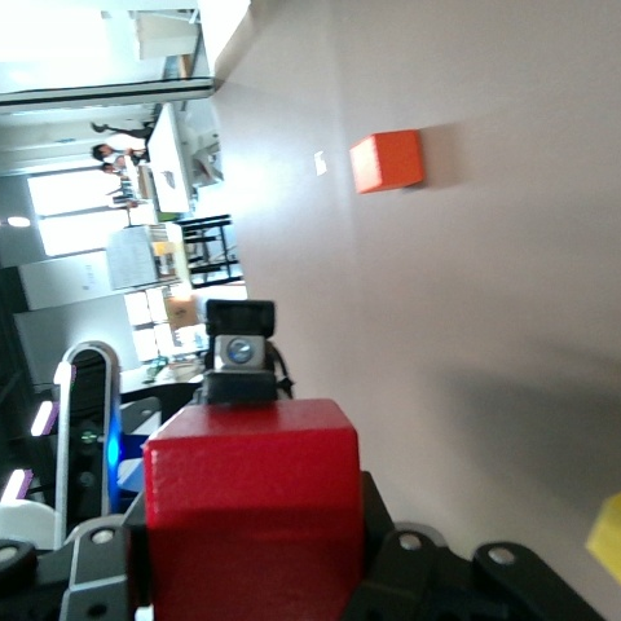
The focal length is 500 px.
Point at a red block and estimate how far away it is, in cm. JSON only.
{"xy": [254, 492], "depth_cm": 11.3}
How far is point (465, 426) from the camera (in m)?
0.50
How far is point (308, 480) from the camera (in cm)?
11.4
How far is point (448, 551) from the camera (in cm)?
12.2
